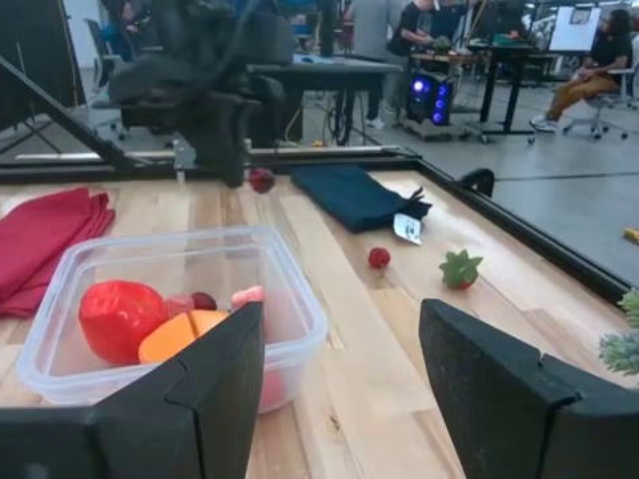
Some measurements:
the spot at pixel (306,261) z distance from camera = 18.7 in
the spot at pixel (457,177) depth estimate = 27.4 in
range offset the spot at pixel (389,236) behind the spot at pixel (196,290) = 5.9 in
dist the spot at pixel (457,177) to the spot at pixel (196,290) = 18.6 in
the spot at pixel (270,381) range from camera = 10.2 in
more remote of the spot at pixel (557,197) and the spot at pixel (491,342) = The spot at pixel (557,197)
